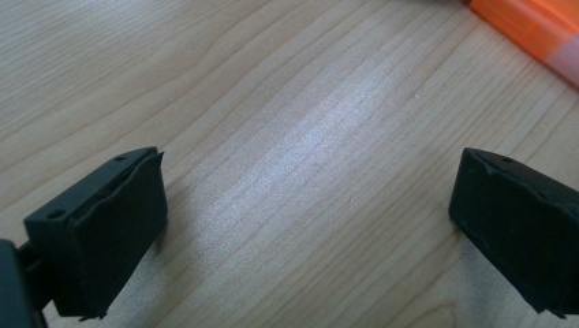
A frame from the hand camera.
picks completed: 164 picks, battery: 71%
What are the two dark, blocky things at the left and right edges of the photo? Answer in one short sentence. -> They are the fingers of the gripper.
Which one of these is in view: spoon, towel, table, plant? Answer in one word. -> Table
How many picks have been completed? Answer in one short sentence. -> 164 picks have been completed.
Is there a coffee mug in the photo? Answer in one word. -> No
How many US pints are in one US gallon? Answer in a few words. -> Eight US pints
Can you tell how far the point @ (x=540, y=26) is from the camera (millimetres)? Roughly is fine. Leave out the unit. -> 117
